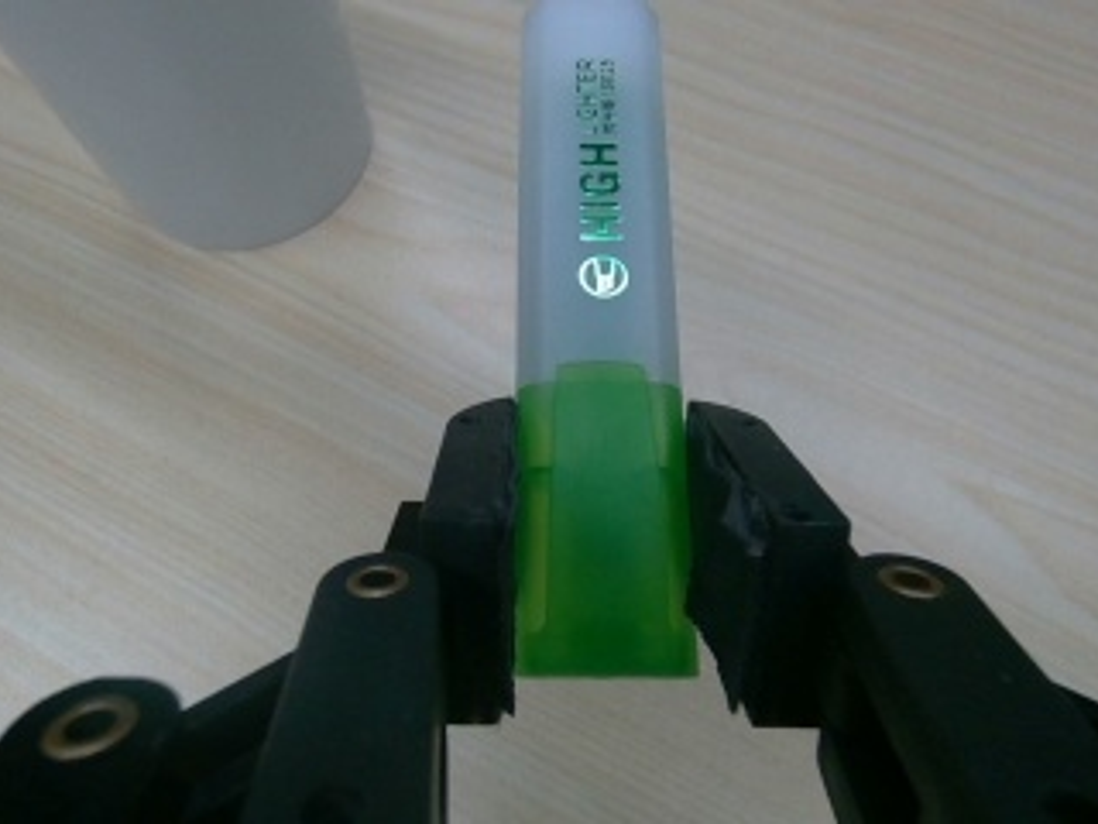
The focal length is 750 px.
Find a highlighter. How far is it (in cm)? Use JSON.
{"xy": [602, 530], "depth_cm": 9.2}
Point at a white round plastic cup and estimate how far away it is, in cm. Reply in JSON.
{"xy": [204, 90], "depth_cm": 17.4}
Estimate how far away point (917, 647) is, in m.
0.06
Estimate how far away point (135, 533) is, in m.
0.20
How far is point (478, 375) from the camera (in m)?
0.21
